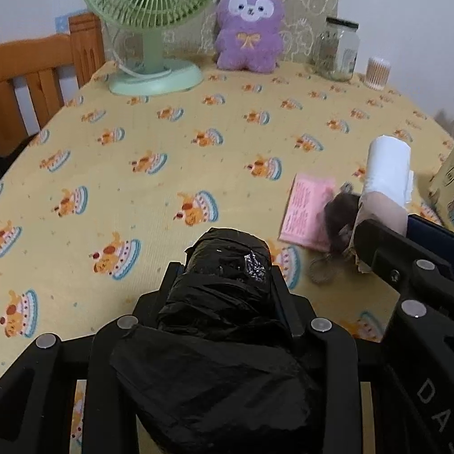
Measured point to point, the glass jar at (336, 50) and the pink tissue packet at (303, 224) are 46.6 cm apart.
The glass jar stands 13.0 cm high.
